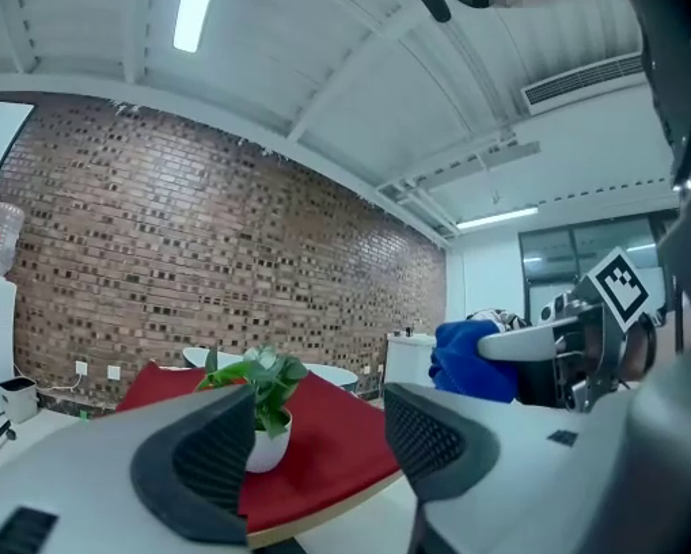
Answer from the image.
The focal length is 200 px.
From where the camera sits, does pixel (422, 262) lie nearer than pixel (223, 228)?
no
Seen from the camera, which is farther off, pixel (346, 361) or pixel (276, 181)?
pixel (346, 361)
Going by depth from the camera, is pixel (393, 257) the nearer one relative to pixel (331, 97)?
no
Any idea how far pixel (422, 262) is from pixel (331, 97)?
about 3.05m
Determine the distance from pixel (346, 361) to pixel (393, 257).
about 1.69m
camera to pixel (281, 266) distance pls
about 1.93m
